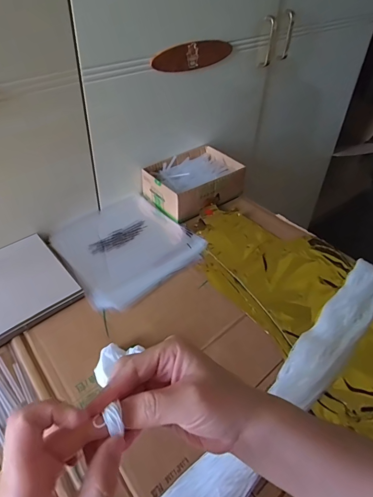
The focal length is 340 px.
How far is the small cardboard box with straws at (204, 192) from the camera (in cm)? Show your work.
Edges: (149, 201), (240, 163)
Real span ≈ 21.0 cm
Span in pixels = sqrt((240 - 149)^2 + (201 - 163)^2) = 99 px
Depth = focal length * real span / span in pixels = 340 * 21.0 / 99 = 72.1 cm
